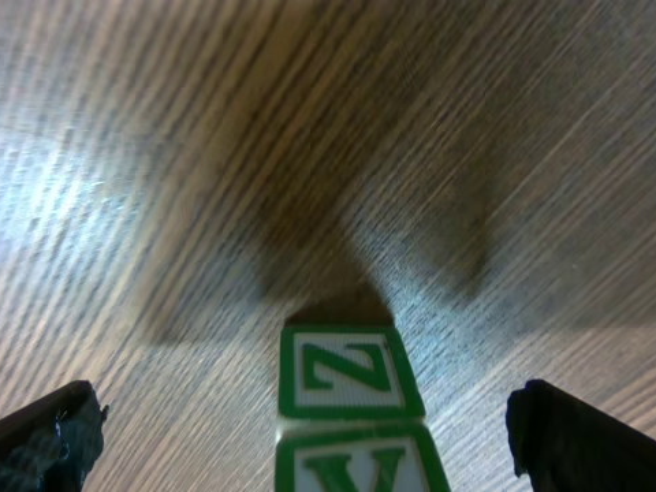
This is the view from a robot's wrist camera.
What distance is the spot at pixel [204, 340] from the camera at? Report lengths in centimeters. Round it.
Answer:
Judging by eye, the spot at pixel [204, 340] is 11 cm from the camera.
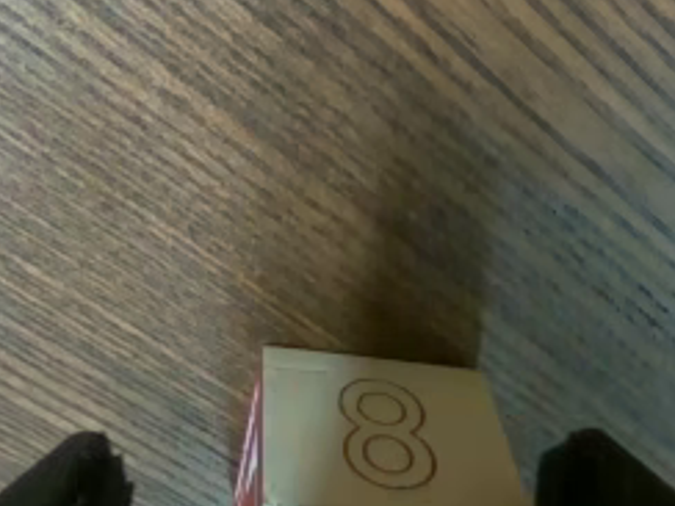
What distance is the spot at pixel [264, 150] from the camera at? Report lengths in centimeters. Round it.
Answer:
Judging by eye, the spot at pixel [264, 150] is 11 cm from the camera.
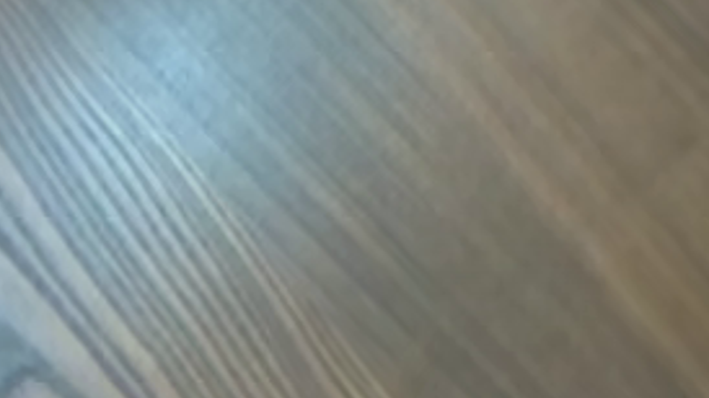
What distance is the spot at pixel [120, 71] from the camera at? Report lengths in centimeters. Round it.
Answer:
Judging by eye, the spot at pixel [120, 71] is 42 cm from the camera.
